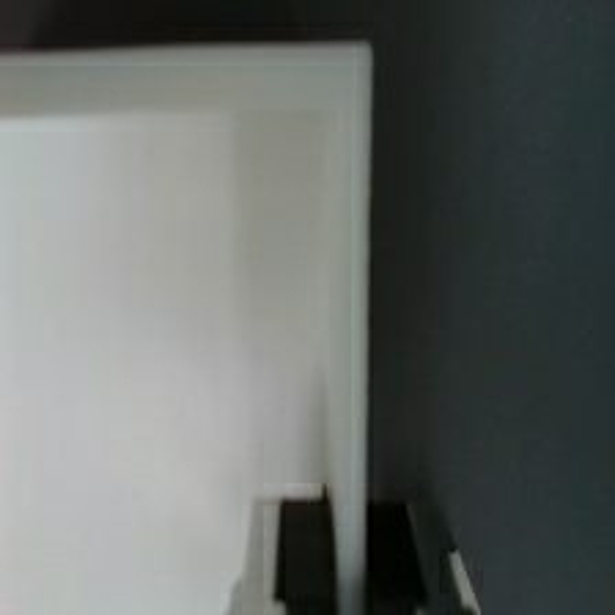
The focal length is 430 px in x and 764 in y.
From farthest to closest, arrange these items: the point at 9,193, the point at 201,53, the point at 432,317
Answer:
the point at 432,317, the point at 201,53, the point at 9,193

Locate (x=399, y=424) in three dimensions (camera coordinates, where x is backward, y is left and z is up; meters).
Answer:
(-0.198, -0.040, -0.031)

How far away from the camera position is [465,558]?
21.1 centimetres

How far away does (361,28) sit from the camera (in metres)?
0.170

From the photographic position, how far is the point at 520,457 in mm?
205

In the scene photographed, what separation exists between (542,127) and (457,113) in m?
0.037

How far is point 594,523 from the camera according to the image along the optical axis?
213 mm

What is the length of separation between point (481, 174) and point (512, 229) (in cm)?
2.0

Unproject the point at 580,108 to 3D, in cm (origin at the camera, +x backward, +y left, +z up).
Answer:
(-18.1, -11.2, 4.5)

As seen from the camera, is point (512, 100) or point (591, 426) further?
point (591, 426)

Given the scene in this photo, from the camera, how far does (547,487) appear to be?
0.683 feet

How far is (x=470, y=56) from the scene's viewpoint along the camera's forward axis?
0.573ft

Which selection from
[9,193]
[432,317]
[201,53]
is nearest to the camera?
[9,193]

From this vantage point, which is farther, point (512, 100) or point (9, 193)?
point (512, 100)

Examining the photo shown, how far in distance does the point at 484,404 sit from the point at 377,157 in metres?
0.082

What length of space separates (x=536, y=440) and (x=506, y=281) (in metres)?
0.048

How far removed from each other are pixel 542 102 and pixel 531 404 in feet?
0.250

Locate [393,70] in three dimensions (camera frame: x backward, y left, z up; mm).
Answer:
(-173, -33, 52)

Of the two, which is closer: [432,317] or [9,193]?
[9,193]

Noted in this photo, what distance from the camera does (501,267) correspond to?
189 mm

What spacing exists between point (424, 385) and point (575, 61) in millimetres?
97

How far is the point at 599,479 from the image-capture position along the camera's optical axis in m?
0.210

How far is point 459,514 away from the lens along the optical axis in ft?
0.680
